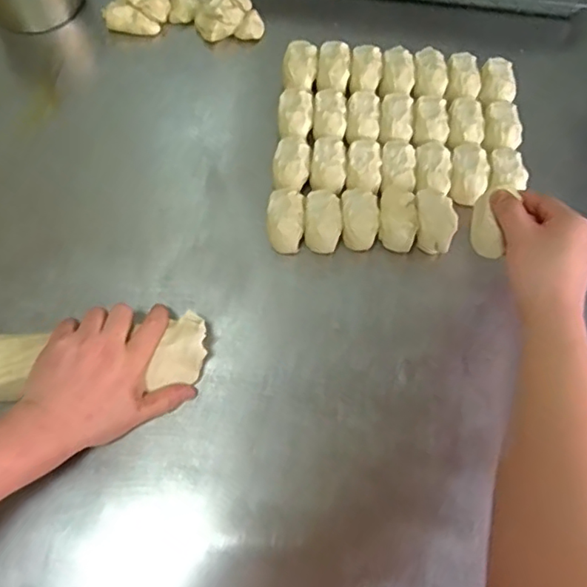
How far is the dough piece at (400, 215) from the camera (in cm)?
62.6
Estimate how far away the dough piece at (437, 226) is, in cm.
62.5
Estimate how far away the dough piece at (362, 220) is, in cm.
62.7
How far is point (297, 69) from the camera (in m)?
0.705
